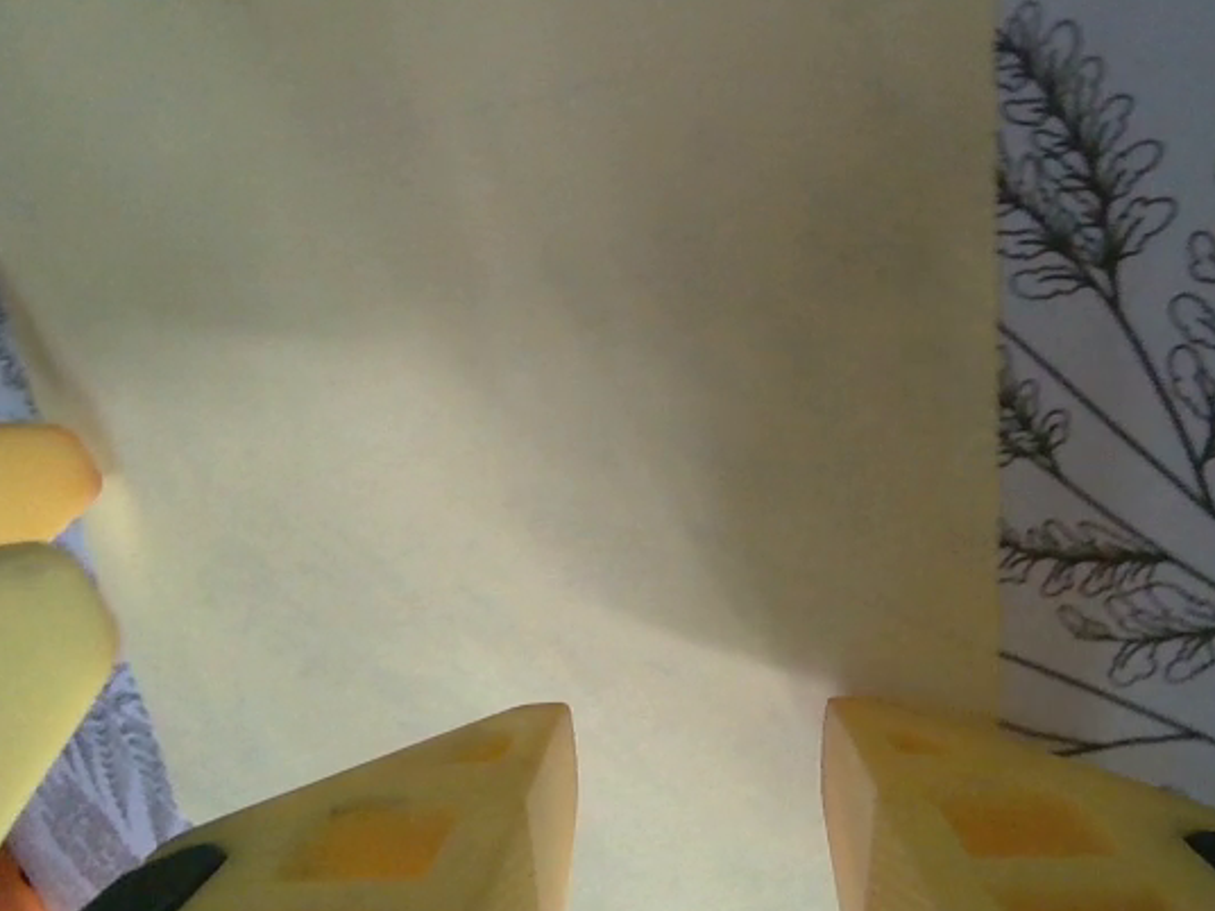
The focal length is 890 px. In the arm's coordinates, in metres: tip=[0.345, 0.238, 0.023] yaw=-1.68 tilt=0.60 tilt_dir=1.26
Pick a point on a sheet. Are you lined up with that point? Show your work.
Sheet: pixel (527, 270)
Where the gripper would land if lowered straight down: (743, 697)
Gap right in the image ≈ -0.026 m
Gap up in the image ≈ 0.046 m
Image right, in the arm's axes = (cos(yaw), sin(yaw)) = (cos(-1.68), sin(-1.68)) = (-0.109, -0.994)
Image up, in the arm's axes = (-sin(yaw), cos(yaw)) = (0.994, -0.109)
Move = gap right * image right + gap up * image up = -0.026 * (-0.109, -0.994) + 0.046 * (0.994, -0.109) = (0.049, 0.021) m
New position = tip + move = (0.345, 0.238) + (0.049, 0.021) = (0.394, 0.259) m
Length of the move = sqrt(0.049^2 + 0.021^2) = 0.053 m
Lined up (within 0.02 m)? 0.053 >= 0.02, so no
